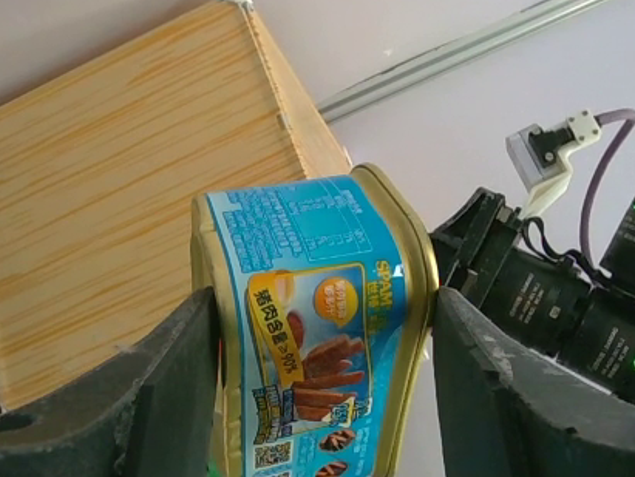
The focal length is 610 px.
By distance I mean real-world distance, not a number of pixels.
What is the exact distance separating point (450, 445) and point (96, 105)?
509 mm

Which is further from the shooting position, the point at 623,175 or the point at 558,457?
the point at 623,175

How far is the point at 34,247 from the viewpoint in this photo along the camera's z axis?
1.738 ft

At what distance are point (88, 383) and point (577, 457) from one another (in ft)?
0.220

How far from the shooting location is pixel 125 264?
507 mm

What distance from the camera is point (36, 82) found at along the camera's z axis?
1.946 feet

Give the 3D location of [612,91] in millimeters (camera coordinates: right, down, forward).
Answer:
(435, -216, 865)

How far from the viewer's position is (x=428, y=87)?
914 millimetres

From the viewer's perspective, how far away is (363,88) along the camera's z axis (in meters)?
0.902

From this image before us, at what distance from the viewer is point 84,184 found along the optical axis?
1.750 feet

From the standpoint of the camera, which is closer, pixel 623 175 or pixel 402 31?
pixel 402 31

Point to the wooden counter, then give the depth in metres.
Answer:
(129, 272), 0.505 metres

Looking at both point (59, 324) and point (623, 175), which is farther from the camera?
point (623, 175)

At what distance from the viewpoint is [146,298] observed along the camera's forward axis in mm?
498

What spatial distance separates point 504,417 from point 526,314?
0.294m

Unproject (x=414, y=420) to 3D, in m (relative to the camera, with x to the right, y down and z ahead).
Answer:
(0.136, 0.254, 0.843)

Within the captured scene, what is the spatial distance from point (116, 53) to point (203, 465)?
517mm

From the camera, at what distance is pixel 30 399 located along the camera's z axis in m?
0.493
